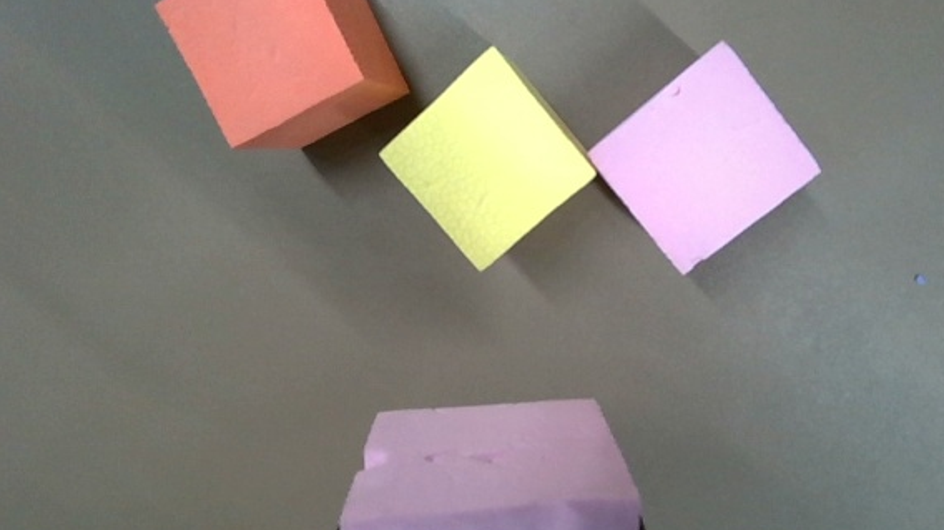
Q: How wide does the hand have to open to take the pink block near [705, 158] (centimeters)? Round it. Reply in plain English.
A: A grasp on the pink block near [705, 158] requires a jaw opening of about 6 cm.
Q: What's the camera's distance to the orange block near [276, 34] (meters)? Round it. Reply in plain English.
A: Seen from the camera, the orange block near [276, 34] lies at a depth of 0.24 m.
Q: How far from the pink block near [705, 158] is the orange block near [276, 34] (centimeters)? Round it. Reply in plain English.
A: The estimated distance from the pink block near [705, 158] to the orange block near [276, 34] is 17 cm.
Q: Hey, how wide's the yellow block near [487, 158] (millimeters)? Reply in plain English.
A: Width-wise, the yellow block near [487, 158] comes in at 59 mm.
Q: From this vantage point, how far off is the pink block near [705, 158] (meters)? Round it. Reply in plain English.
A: The camera sees the pink block near [705, 158] at a depth of 0.24 m.
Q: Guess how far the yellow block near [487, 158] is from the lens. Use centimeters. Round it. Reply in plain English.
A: In this image, the depth of the yellow block near [487, 158] is roughly 24 cm.
